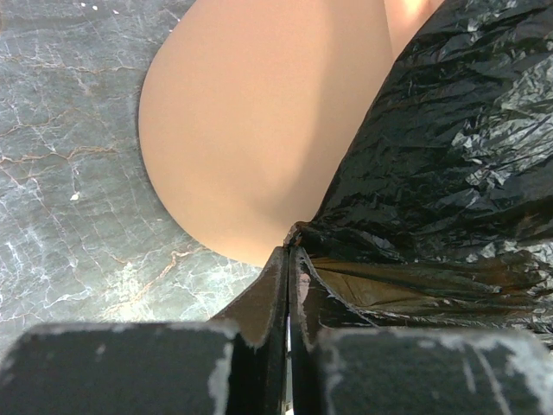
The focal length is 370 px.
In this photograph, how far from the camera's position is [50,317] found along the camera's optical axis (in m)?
0.238

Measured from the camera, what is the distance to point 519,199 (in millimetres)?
126

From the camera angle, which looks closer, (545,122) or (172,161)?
(545,122)

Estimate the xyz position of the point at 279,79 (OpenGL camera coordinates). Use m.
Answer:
(0.001, 0.056, -0.164)

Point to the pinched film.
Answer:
(474, 173)

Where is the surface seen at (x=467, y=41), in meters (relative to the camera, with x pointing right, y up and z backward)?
(0.064, 0.056, -0.121)

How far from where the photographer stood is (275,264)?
12.0cm

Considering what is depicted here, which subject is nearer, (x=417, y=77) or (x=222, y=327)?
(x=222, y=327)

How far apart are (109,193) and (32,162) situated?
0.156ft

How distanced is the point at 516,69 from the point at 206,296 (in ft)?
0.849

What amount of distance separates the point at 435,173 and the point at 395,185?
1.5 cm

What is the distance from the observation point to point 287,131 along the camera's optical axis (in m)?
0.172

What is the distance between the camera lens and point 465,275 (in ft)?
0.459

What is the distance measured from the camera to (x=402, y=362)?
0.031 metres

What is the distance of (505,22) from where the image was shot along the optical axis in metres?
0.117

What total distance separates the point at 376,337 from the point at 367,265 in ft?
0.398

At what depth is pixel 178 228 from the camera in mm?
293

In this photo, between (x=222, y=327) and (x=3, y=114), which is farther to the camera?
(x=3, y=114)
